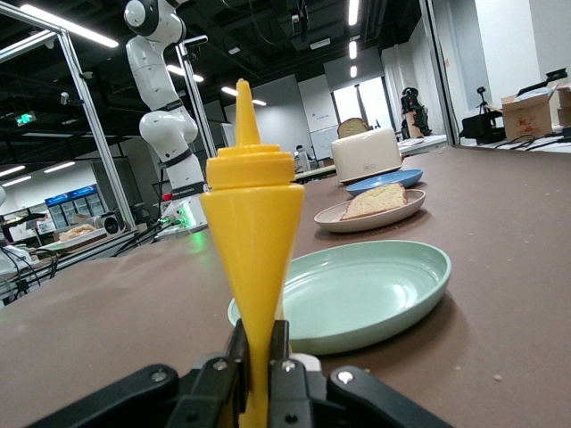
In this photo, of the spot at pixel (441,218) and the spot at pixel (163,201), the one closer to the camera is the spot at pixel (441,218).
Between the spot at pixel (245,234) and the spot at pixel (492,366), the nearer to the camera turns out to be the spot at pixel (245,234).
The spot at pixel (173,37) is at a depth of 110.9 cm.
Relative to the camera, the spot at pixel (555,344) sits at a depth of 19.3 cm.
